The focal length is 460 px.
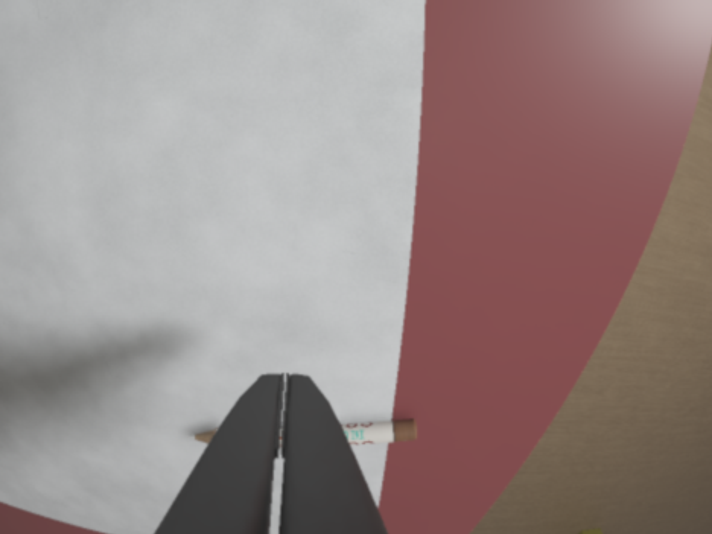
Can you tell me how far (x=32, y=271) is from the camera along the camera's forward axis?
0.173 m

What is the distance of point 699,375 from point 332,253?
80.68 inches

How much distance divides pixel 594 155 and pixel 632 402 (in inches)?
72.44

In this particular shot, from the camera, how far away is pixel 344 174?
15.7cm

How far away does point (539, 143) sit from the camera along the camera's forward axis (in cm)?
15.3

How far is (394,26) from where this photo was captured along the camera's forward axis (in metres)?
0.133

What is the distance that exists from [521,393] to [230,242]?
153 mm

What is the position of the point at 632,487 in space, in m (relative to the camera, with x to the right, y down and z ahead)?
(1.433, 1.155, 1.913)

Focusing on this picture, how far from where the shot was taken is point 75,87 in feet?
0.447

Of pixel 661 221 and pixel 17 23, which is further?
pixel 661 221

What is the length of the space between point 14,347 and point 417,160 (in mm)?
221

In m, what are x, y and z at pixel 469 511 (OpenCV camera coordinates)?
(0.075, 0.159, 0.265)

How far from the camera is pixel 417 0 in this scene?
0.422 ft

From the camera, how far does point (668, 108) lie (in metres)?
0.146

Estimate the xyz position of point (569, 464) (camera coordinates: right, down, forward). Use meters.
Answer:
(0.931, 0.865, 1.739)

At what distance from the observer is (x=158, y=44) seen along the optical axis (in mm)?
132

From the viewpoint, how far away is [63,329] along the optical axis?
0.189m

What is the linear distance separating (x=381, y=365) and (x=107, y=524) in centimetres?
26.7

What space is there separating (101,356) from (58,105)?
11.9 cm
